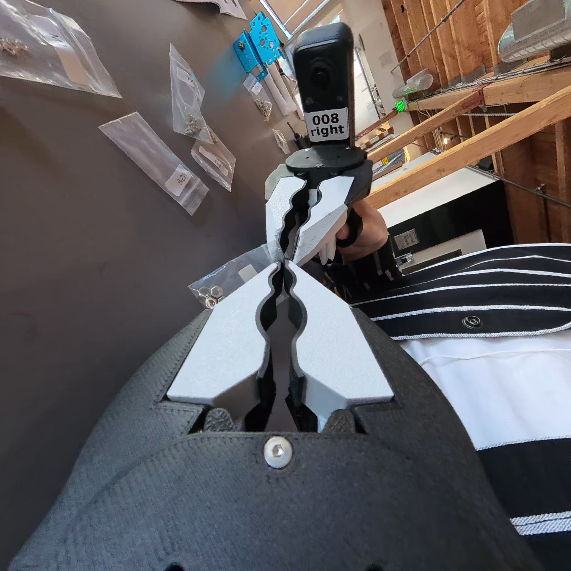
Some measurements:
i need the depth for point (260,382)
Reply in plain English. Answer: Roughly 0.072 meters.
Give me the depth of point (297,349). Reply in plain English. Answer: 0.077 meters or so.
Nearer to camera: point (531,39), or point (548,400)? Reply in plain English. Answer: Going with point (548,400).
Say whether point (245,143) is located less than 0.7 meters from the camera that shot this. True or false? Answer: True
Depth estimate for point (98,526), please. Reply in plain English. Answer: 0.041 meters, roughly.
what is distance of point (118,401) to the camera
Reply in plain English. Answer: 0.064 meters from the camera.
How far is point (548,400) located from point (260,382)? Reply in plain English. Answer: Approximately 0.192 meters.
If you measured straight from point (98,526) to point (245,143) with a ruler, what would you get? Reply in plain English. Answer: Roughly 0.316 meters in a straight line.
